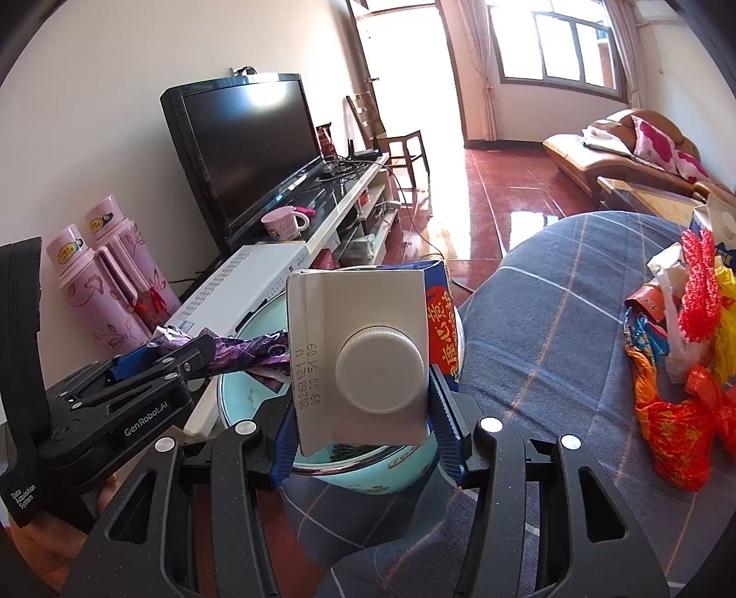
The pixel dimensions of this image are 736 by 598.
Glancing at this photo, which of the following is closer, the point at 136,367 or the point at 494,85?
the point at 136,367

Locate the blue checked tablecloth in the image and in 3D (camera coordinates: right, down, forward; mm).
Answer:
(552, 331), at (141, 22, 177)

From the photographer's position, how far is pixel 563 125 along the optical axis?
225.7 centimetres

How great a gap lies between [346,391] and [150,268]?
0.664 m

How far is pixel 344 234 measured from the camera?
43.34 inches

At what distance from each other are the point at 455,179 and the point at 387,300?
2453 millimetres

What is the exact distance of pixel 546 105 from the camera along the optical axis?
220.1 centimetres

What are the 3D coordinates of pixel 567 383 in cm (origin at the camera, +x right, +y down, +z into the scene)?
(13.3, 5.3, 14.5)

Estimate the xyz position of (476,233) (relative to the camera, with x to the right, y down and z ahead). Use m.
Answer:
(0.640, -0.386, 1.493)

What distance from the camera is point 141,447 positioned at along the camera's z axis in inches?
3.08

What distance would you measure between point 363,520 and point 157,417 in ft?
1.060

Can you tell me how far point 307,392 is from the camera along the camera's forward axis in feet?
0.309

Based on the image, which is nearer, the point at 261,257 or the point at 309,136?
the point at 261,257

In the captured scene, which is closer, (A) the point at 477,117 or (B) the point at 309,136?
(B) the point at 309,136

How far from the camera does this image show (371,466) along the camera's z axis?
178 millimetres

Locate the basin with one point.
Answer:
(368, 469)

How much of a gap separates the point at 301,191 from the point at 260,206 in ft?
1.068

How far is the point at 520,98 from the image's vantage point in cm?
227.3

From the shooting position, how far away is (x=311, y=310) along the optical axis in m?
0.097
